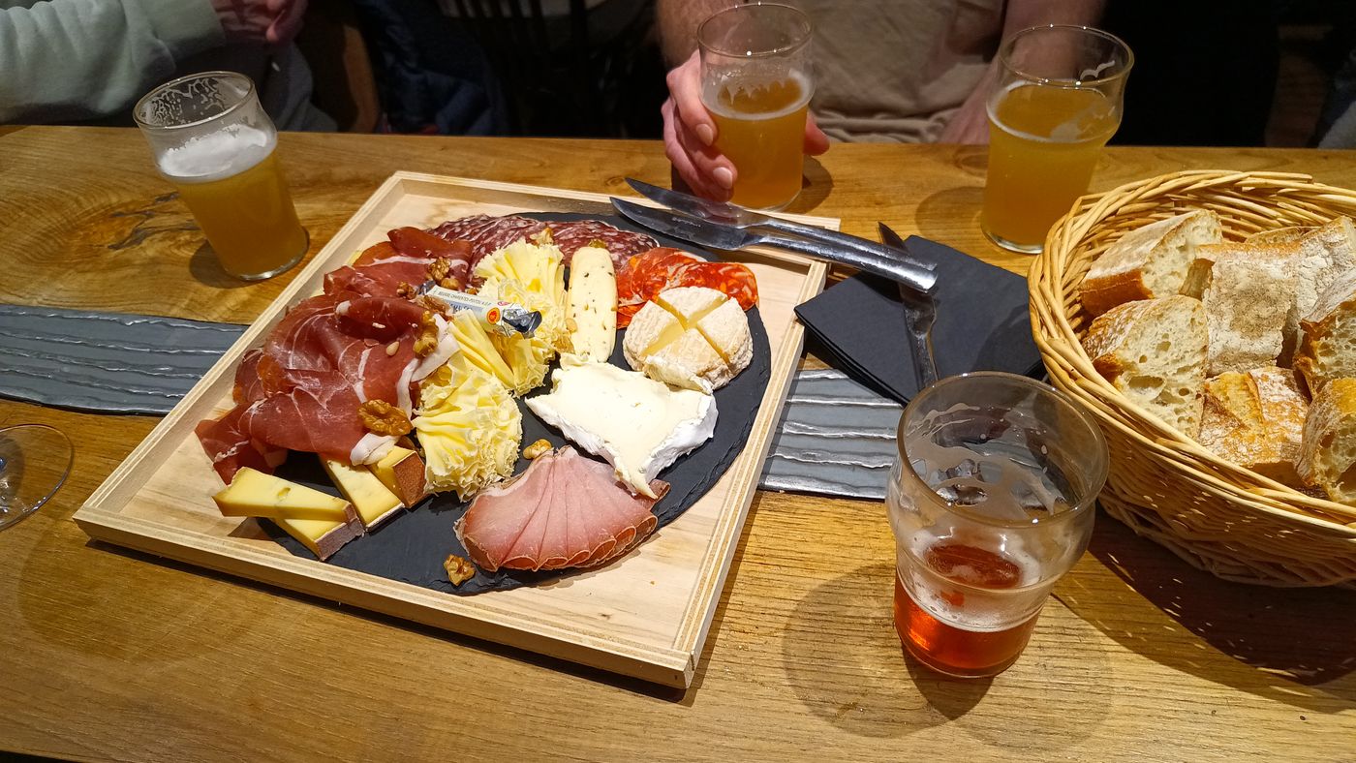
[request] Say the depth of the charcuterie platter at <515, 467>. (in centimeters)
[reply] 49
[request] how far away is the beer glass at <987, 514> from the camera in this shot
(in centimeters)
[reply] 40
[request] Is the camera closer to the spot at pixel <138, 38> than to the spot at pixel <141, 360>? Return a boolean.
[reply] false
[request] Let me check the distance from the black paper napkin at <956, 328> to the cheese knife at <788, 243>. (in centimeters)
[reply] 11
[request] What depth would a depth sensor at the camera report for the black paper napkin at <956, 328> (centimeters)?
[reply] 53
[request] The cheese knife at <788, 243>: less than 30 cm from camera? Return a boolean.
[reply] false
[request] Range to the spot at pixel <829, 394> (centimeters)?
[reply] 53
[request] In three-dimensional space, how far apart are the beer glass at <987, 514> and the spot at pixel <138, 38> (centimeters)?
[reply] 72
